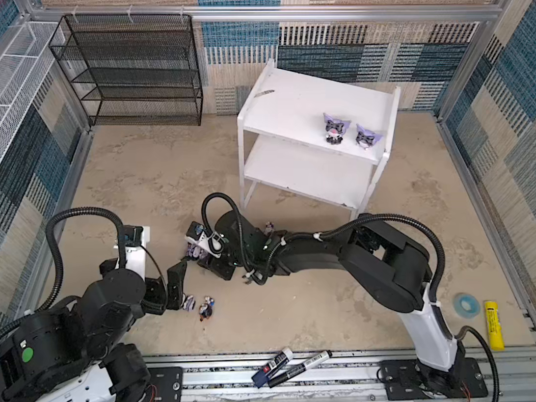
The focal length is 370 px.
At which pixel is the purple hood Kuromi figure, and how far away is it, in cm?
(364, 138), 68.0 cm
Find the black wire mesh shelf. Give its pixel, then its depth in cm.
(127, 75), 114.0 cm
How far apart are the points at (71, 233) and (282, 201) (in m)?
0.56
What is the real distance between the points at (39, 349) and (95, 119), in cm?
79.7
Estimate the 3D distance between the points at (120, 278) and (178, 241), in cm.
47.1
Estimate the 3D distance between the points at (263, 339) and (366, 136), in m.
0.49
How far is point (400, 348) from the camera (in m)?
0.82
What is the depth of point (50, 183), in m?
1.06
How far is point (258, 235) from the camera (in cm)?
75.9
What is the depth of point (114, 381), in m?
0.63
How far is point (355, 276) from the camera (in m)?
0.54
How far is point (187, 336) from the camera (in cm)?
81.4
